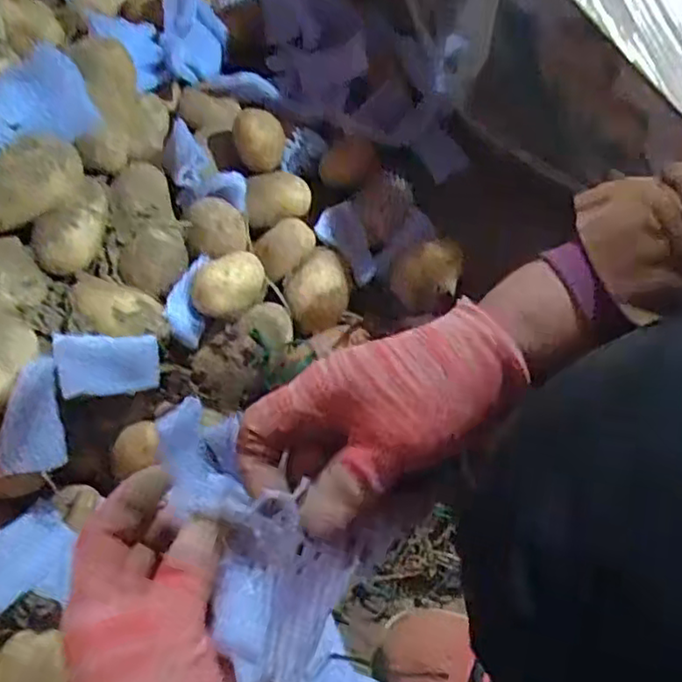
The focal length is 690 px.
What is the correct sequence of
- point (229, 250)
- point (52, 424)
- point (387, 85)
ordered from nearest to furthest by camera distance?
1. point (52, 424)
2. point (229, 250)
3. point (387, 85)

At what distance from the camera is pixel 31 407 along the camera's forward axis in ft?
1.85

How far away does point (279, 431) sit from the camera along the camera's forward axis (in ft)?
1.02

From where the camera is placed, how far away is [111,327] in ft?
2.09

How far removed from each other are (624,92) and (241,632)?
0.69 metres

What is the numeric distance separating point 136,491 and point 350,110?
2.090 feet

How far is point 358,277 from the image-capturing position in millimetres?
757

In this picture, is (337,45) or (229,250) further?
(337,45)

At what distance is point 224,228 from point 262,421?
425 mm

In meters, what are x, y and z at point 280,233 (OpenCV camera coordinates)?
(-0.065, -0.114, 0.730)

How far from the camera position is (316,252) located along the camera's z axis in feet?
2.40

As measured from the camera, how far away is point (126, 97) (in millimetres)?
689

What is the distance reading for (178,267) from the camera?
681 mm

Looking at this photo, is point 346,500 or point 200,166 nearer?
point 346,500

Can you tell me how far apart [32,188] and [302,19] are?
0.45 metres

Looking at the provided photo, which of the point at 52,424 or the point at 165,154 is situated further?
the point at 165,154

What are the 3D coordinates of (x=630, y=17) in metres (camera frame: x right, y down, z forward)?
(0.215, -0.240, 0.509)

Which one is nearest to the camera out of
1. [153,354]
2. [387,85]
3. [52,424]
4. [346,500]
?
[346,500]

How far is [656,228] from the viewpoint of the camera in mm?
286

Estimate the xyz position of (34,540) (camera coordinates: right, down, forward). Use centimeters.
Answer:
(-25.6, 16.7, 57.4)

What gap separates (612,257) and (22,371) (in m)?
0.46

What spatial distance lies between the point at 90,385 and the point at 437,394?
15.95 inches

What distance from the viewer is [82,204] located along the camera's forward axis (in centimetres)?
65.7
